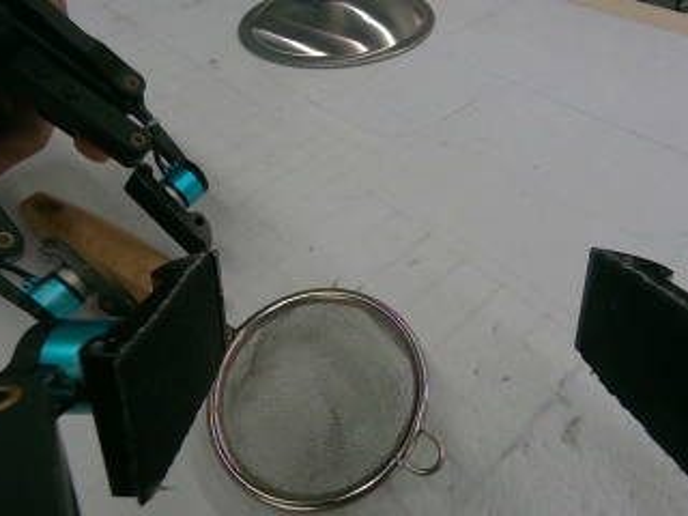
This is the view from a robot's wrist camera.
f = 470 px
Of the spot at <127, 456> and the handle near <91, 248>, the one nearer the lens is the spot at <127, 456>.
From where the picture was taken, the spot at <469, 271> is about 18.8 cm away.
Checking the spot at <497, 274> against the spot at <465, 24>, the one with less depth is the spot at <497, 274>.
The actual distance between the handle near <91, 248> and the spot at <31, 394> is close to 13.7 cm.
